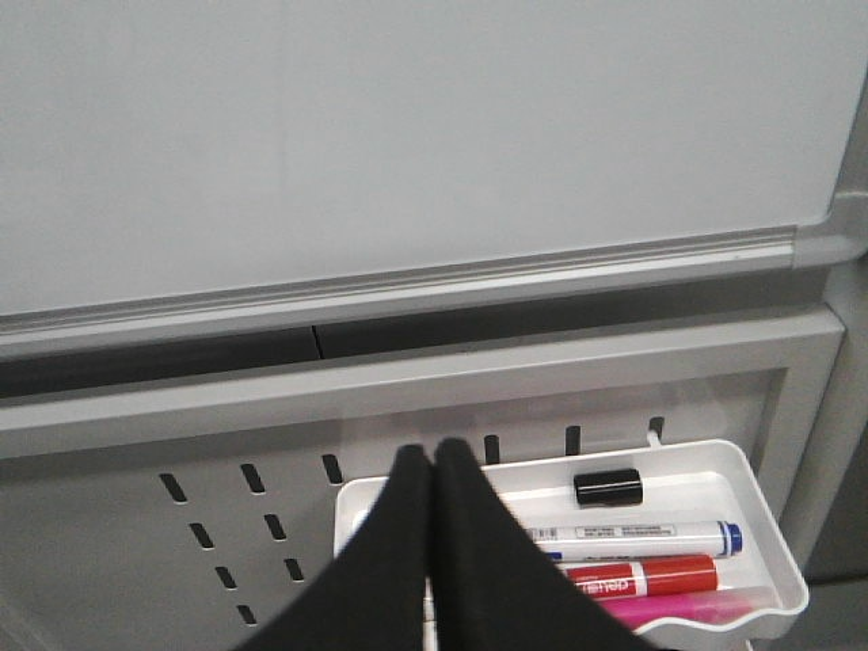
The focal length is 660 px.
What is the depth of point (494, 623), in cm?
6.5
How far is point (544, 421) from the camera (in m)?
0.364
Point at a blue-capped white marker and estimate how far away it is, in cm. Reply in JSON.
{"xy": [651, 539], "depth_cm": 34.9}
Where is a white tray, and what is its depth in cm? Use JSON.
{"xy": [739, 478], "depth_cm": 37.0}
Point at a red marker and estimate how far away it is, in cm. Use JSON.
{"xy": [644, 579], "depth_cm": 33.1}
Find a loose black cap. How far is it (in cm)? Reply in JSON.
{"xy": [606, 486], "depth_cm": 36.7}
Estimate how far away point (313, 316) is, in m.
0.318
